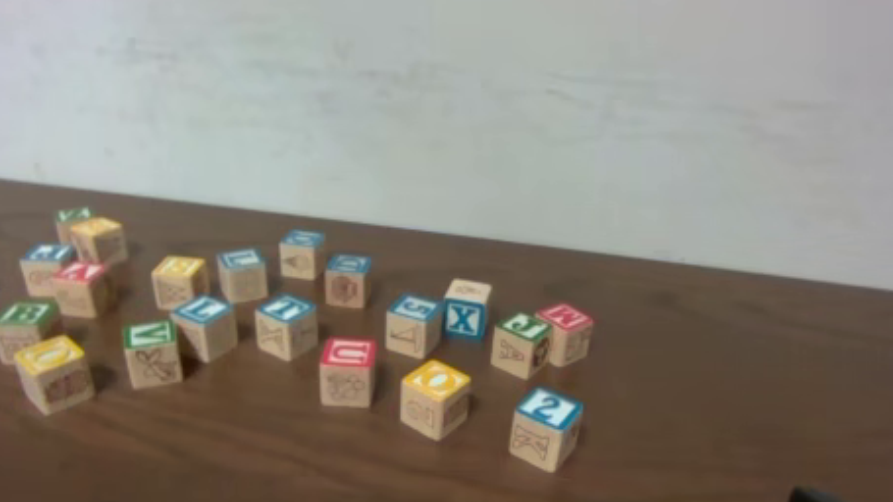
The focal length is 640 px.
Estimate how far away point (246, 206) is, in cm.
65.7
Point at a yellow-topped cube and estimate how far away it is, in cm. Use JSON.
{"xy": [434, 385], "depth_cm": 36.3}
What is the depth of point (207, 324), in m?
0.405
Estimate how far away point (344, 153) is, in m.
0.611
